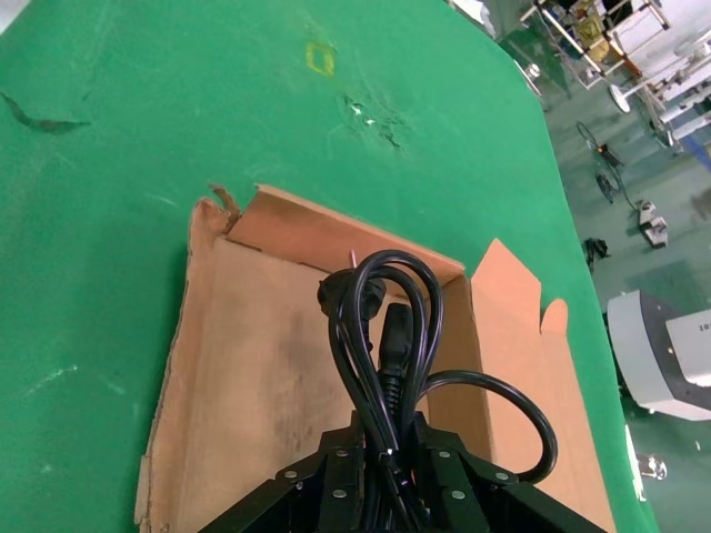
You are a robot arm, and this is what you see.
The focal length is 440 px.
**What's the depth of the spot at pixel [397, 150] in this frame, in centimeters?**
44.6 cm

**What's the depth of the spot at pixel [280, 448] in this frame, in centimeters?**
25.3 cm

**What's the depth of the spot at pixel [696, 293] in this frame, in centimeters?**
360.5 cm

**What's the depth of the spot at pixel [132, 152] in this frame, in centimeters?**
27.2 cm

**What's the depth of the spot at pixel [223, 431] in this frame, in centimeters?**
23.8 cm

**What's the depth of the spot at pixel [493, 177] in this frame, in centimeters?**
54.9 cm

